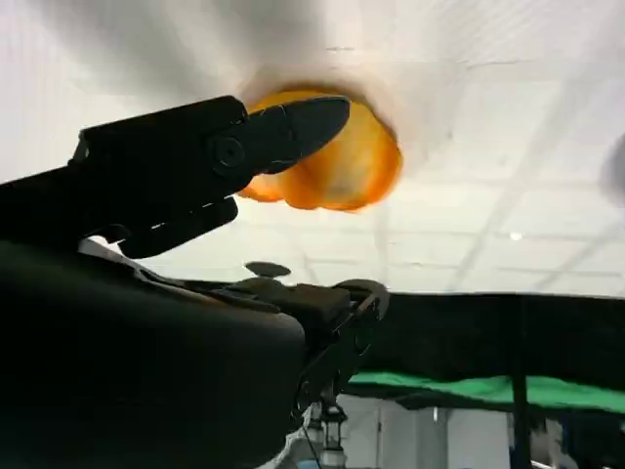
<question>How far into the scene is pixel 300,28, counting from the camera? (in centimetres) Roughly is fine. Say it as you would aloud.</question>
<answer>Sixteen centimetres</answer>
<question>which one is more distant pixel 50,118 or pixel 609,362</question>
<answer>Pixel 609,362</answer>
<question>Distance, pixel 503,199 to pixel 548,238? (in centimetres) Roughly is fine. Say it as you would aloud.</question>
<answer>Eight centimetres</answer>
